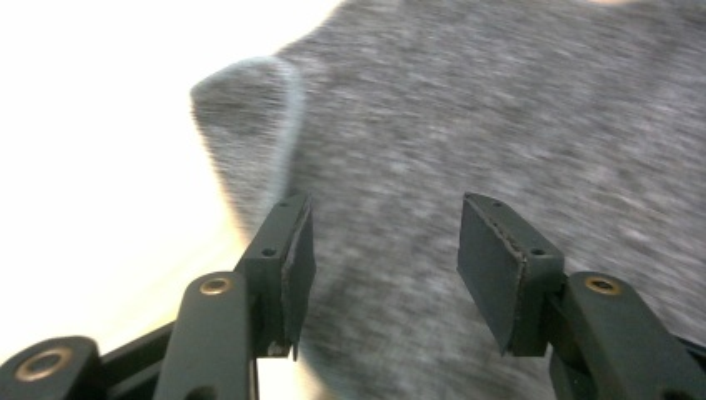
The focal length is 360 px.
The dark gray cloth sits 0.19 m from the camera.
